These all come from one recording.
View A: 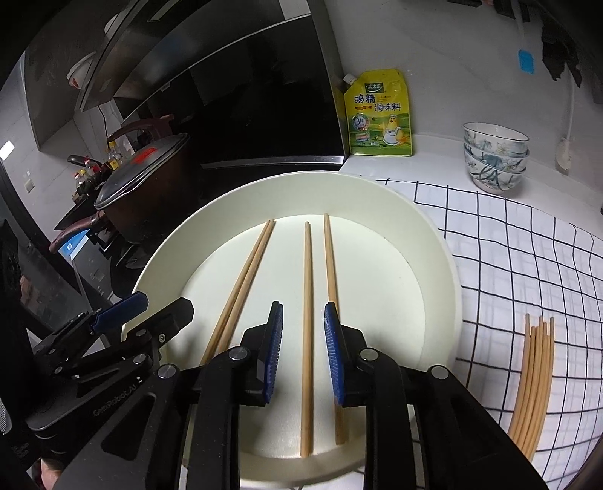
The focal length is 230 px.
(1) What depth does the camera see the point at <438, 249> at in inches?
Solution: 6 inches.
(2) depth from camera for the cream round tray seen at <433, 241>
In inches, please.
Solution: 6 inches.
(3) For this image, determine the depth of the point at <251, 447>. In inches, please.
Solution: 5 inches.
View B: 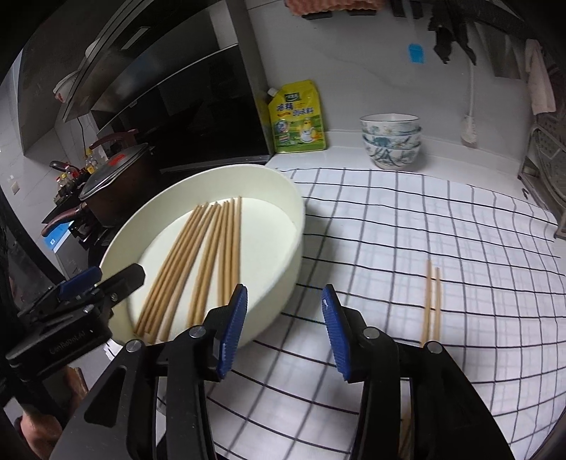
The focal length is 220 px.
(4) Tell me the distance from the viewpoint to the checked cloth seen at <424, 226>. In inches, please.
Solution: 10 inches.
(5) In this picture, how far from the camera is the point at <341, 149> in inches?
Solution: 19 inches.
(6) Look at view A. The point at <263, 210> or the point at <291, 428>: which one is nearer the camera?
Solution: The point at <291, 428>.
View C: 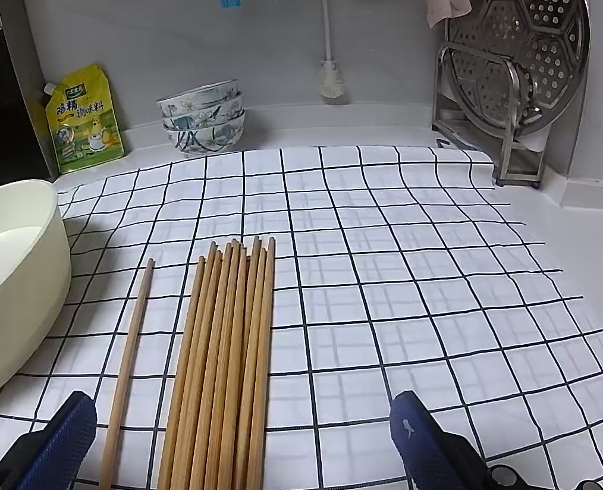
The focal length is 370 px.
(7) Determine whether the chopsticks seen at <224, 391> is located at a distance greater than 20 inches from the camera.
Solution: No.
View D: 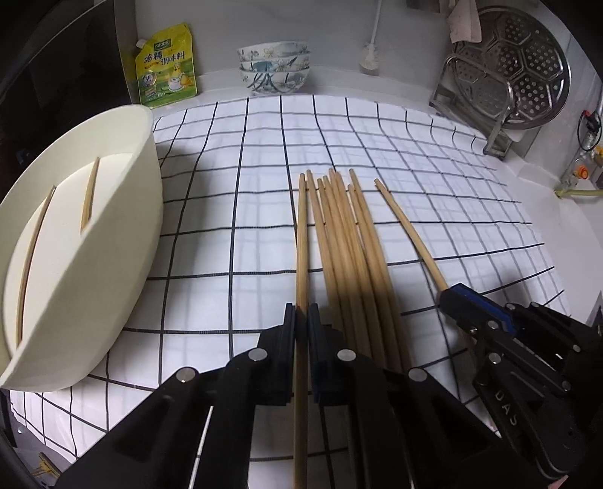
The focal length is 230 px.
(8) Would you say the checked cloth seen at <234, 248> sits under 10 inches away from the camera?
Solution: Yes.
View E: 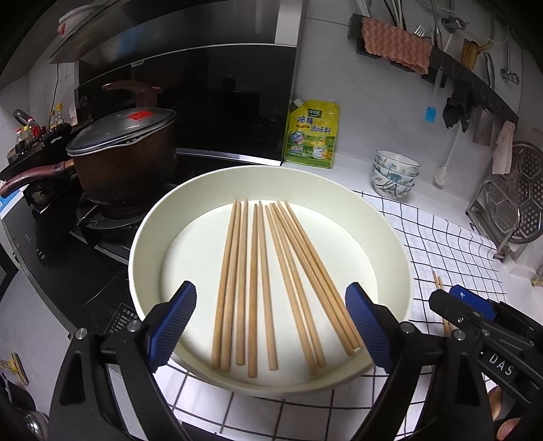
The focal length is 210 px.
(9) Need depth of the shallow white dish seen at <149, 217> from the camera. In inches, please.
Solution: 8 inches.
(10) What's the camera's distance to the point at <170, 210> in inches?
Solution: 9 inches.
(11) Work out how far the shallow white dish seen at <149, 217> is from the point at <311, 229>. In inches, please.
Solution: 8 inches.
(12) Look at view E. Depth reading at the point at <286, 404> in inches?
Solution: 6 inches.
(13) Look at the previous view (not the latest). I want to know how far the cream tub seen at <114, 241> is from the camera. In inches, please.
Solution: 3 inches.
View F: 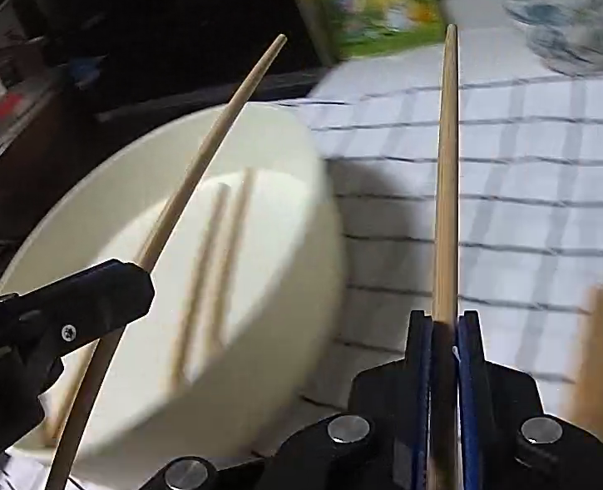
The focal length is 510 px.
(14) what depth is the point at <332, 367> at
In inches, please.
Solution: 11 inches.
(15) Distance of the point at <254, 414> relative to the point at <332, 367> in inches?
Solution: 2 inches.
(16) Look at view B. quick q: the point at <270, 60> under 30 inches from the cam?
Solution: Yes.
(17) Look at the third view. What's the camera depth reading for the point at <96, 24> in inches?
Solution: 18 inches.
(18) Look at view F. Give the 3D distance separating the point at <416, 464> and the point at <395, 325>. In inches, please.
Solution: 8 inches.
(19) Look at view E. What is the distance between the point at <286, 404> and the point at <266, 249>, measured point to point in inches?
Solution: 7 inches.
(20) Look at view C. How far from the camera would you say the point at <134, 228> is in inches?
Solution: 14 inches.
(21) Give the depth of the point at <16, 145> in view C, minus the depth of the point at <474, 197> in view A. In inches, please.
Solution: 8 inches.
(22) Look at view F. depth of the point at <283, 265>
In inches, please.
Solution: 9 inches.
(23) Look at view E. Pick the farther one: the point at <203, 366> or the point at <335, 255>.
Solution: The point at <335, 255>.
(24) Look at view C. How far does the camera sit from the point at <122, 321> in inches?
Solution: 10 inches.
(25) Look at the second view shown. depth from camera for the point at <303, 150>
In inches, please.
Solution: 19 inches.
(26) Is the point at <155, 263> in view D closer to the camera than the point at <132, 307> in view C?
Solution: Yes.
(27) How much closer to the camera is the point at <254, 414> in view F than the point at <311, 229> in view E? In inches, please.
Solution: 2 inches.
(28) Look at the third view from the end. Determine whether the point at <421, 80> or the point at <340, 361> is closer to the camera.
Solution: The point at <340, 361>.
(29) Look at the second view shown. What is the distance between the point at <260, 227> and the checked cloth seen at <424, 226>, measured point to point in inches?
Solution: 9 inches.
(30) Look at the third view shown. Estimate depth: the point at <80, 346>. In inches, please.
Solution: 9 inches.
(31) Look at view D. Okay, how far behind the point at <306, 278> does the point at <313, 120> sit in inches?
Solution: 5 inches.
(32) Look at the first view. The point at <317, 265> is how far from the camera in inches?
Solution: 9 inches.
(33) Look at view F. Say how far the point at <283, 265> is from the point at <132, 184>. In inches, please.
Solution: 11 inches.
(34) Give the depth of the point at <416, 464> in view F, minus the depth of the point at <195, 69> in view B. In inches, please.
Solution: -12 inches.
